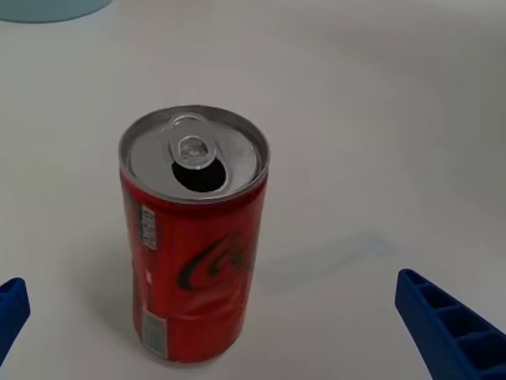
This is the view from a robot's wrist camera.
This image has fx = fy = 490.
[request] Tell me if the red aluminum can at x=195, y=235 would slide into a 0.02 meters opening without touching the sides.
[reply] no
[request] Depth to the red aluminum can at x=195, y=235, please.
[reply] roughly 0.160 meters
